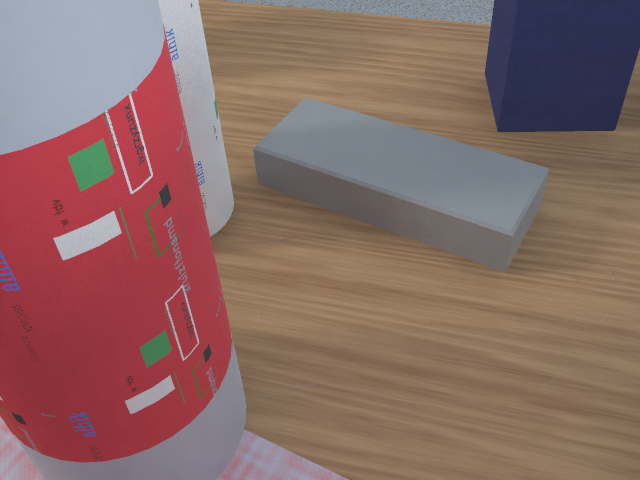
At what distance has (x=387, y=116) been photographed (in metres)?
0.391

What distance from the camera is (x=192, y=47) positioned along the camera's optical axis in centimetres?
26.6

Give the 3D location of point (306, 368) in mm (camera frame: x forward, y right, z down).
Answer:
(277, -5, 50)

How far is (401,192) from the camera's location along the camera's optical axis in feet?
1.014

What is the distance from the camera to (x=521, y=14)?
1.076ft

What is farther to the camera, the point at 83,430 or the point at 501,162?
the point at 501,162

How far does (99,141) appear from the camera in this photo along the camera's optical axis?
0.464 ft

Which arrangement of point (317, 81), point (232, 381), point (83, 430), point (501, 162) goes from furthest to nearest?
point (317, 81) > point (501, 162) > point (232, 381) > point (83, 430)

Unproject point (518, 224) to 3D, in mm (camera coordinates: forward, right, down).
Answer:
(294, 81, -6)

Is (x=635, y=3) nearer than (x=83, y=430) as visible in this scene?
No

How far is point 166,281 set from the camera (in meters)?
0.177

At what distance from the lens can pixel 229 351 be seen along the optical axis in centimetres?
22.9

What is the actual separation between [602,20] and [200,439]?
0.255 m

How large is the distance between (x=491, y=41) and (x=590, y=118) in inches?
2.72

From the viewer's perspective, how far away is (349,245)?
32.2 cm

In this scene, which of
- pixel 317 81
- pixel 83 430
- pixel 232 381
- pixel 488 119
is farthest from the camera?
pixel 317 81

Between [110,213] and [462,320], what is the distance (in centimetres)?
17.5

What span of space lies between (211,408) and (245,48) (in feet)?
0.933

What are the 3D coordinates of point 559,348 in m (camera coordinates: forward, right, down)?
(0.277, 0.093, 0.042)

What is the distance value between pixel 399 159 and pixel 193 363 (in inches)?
6.25

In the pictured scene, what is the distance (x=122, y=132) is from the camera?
0.145 m

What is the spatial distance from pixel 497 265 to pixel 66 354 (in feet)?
0.625

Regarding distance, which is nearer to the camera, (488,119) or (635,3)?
(635,3)
